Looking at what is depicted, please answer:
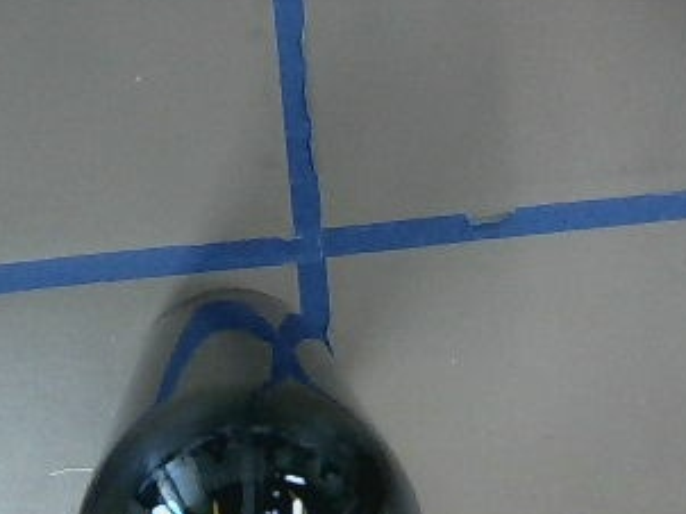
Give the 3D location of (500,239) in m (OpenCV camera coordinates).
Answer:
(0.054, -0.006, 0.366)

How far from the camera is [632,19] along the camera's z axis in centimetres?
36.1

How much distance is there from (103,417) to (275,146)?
0.362 feet

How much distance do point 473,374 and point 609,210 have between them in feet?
0.24

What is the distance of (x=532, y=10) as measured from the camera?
0.36 metres

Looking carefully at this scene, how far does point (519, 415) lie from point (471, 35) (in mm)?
133

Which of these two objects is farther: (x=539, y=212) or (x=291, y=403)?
(x=539, y=212)

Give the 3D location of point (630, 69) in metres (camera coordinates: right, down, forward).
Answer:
(0.097, -0.064, 0.363)

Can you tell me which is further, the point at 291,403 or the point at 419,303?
the point at 419,303

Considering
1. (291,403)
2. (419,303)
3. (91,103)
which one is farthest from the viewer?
(419,303)

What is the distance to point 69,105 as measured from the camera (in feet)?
1.12

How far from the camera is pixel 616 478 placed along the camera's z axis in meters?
0.38

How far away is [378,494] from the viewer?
0.688 ft

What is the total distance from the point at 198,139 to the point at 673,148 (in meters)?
0.16

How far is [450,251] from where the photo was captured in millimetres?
365

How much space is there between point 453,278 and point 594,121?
71 millimetres

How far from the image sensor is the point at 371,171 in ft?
1.17

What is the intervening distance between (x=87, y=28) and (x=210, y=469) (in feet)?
0.63

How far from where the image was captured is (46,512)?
1.184ft

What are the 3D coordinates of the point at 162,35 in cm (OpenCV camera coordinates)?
(-6.0, -7.3, 34.3)

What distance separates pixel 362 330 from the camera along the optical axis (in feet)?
1.20

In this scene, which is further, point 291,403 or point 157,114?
point 157,114

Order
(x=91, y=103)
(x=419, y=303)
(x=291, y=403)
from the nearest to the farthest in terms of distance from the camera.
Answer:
1. (x=291, y=403)
2. (x=91, y=103)
3. (x=419, y=303)
